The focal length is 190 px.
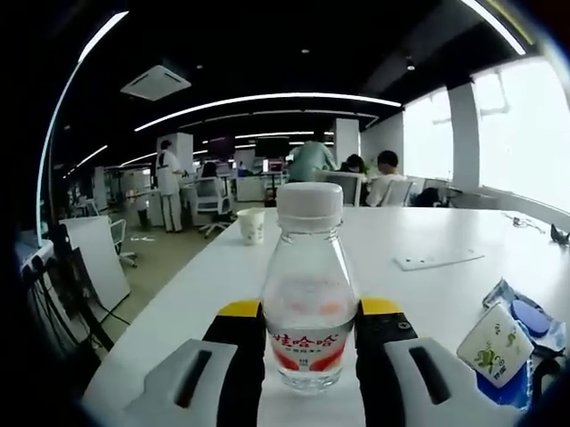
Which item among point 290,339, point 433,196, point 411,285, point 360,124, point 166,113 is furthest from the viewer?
point 360,124

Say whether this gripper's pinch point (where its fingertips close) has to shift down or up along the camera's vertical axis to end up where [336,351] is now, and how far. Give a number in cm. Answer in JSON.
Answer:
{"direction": "down", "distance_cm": 2.6}

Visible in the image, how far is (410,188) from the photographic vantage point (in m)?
1.79

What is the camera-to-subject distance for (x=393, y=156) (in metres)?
1.75

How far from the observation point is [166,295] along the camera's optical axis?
0.24m

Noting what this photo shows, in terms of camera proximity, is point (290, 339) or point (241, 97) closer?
point (290, 339)

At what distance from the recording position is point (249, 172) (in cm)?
487.8

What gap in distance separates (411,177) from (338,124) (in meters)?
2.76

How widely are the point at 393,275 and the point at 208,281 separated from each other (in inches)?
13.22

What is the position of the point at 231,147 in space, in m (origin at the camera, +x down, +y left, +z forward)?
(-1.254, 1.255, 2.935)

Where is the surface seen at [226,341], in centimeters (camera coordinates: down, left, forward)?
(5.2, 3.3, 6.4)

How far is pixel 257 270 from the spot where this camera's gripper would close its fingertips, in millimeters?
240

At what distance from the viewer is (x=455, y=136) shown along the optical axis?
211.1 centimetres

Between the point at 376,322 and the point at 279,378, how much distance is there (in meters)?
0.13

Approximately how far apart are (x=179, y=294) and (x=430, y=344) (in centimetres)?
33.3

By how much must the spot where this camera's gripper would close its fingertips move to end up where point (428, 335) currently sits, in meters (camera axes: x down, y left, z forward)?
(0.094, -0.158, 0.037)

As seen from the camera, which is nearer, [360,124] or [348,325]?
[348,325]

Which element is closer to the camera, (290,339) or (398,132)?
(290,339)

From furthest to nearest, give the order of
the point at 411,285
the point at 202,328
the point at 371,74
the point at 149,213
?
1. the point at 149,213
2. the point at 371,74
3. the point at 411,285
4. the point at 202,328

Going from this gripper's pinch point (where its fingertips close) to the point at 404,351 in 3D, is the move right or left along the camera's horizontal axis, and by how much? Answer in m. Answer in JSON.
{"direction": "right", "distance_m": 0.040}

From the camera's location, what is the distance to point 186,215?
309.4 cm

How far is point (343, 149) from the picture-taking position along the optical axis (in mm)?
5213

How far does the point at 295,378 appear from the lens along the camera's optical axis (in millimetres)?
96

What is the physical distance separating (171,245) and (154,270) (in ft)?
2.46

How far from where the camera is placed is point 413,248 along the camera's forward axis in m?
0.41

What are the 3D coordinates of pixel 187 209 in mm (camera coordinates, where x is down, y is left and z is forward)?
(-183, 2118, 2977)

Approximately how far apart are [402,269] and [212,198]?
266.3 centimetres
